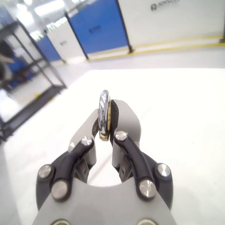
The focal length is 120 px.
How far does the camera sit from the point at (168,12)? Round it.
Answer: Approximately 155 centimetres.
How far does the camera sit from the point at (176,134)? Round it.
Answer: Approximately 24 centimetres.
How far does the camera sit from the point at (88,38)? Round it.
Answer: Approximately 260 centimetres.
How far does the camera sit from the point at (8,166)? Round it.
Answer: Approximately 38 centimetres.
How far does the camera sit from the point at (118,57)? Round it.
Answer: Approximately 232 centimetres.
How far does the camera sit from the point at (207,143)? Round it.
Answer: Approximately 21 centimetres.
